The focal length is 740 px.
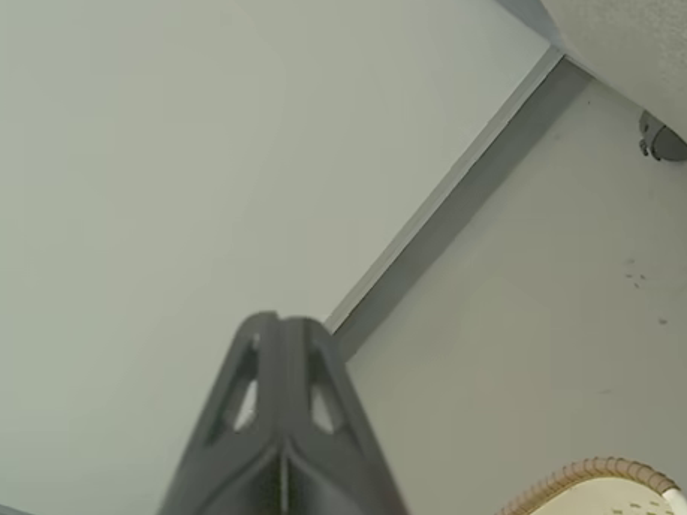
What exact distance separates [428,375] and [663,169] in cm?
33.0

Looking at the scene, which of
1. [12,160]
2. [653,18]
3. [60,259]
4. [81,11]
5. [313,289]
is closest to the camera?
[653,18]

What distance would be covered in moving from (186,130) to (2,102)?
19.5 cm

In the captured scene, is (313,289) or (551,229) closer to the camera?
(551,229)

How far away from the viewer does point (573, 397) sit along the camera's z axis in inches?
27.43

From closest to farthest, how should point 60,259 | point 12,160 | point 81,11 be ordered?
1. point 81,11
2. point 12,160
3. point 60,259

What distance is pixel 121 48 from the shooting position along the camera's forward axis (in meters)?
0.739

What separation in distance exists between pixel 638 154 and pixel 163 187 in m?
0.498

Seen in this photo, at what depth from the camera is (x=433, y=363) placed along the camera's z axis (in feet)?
2.878

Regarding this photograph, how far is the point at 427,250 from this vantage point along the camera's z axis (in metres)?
0.985

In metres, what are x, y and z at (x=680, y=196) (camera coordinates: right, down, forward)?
(0.300, -0.054, 0.699)

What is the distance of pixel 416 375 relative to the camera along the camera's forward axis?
0.890 metres

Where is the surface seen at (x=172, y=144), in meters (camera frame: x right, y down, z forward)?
(-0.189, -0.125, 0.802)

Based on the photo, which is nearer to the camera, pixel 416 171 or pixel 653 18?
pixel 653 18

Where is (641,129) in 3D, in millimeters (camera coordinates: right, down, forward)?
(272, -117, 715)

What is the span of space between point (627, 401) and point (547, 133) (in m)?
0.360

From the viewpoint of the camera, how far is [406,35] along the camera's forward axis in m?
0.792

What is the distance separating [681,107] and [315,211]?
544mm

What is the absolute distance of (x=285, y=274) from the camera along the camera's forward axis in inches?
36.33

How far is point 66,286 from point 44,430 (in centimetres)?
24.8

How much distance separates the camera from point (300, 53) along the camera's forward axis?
0.779 meters

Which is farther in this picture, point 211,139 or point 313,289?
point 313,289

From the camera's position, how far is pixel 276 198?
2.836 ft
